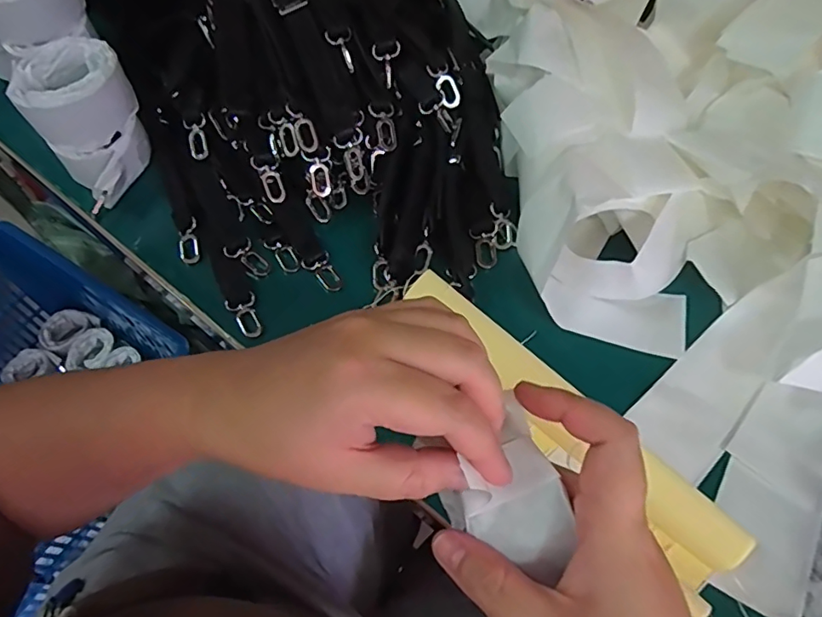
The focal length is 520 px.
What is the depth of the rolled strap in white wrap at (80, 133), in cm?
49.7
